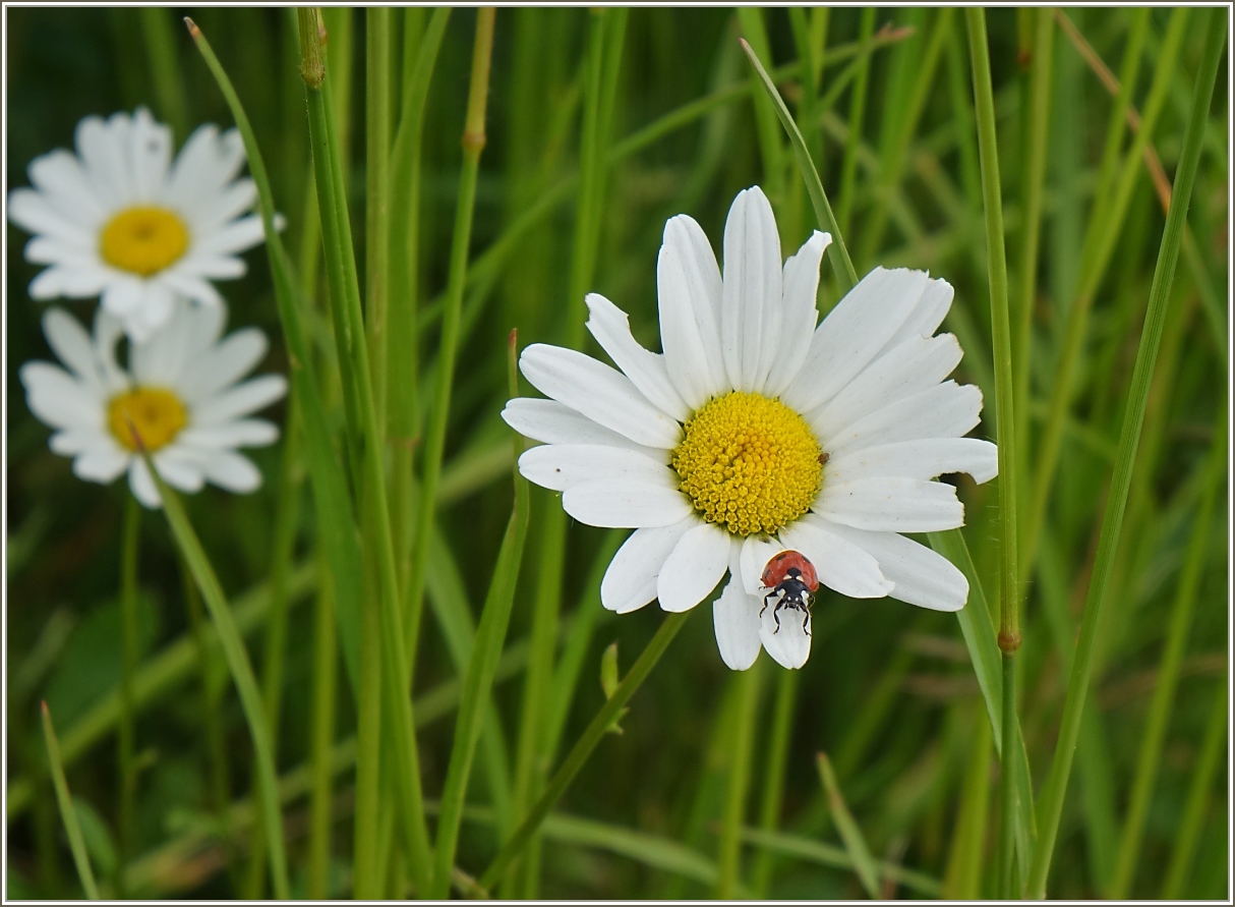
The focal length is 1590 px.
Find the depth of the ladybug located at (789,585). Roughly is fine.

The depth is 6in.

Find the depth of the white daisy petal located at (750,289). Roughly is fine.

The depth is 6in.

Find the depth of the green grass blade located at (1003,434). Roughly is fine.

The depth is 6in.

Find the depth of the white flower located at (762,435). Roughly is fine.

The depth is 6in.

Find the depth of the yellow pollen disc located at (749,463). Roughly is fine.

The depth is 6in.

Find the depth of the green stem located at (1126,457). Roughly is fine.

The depth is 6in.

